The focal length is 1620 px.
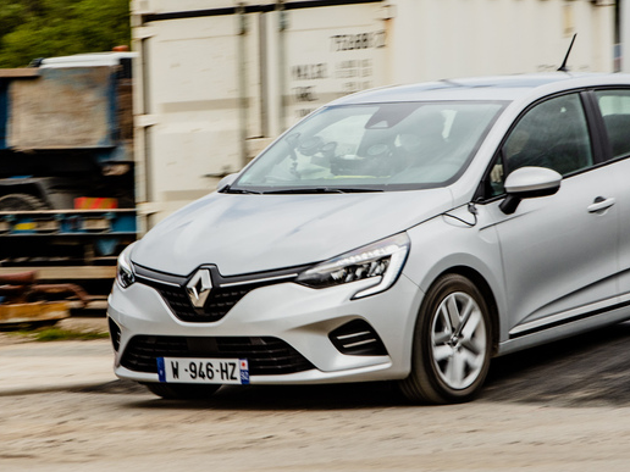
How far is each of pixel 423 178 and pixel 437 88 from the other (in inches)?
46.6

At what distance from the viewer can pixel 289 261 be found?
7748mm

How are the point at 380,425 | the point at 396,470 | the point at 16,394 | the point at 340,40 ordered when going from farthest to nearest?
1. the point at 340,40
2. the point at 16,394
3. the point at 380,425
4. the point at 396,470

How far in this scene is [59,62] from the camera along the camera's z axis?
60.3 ft

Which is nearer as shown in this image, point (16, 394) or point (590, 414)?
point (590, 414)

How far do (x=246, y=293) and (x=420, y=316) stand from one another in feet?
2.77

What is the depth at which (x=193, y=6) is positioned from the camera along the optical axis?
13745 millimetres

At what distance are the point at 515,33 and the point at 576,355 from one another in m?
5.55

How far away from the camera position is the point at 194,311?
7.90m

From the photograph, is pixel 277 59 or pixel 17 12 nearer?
pixel 277 59

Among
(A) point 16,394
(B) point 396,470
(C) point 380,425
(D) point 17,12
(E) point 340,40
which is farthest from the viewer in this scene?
(D) point 17,12

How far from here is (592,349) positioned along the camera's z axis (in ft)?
29.9

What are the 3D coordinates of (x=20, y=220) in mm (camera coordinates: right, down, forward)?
(-3214, -174, 17905)

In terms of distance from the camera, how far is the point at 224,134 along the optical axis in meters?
13.6

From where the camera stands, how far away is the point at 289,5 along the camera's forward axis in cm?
1327

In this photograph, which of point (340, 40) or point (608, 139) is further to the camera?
point (340, 40)

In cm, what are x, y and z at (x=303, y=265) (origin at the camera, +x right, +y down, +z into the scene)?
(-5, 14, 771)

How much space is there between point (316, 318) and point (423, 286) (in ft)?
1.82

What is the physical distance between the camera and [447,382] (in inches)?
312

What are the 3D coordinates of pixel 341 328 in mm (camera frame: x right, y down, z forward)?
(125, 440, 7670)

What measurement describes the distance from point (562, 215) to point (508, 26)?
5588mm

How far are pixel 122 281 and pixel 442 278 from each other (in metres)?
1.69

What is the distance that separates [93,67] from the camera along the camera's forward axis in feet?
59.1
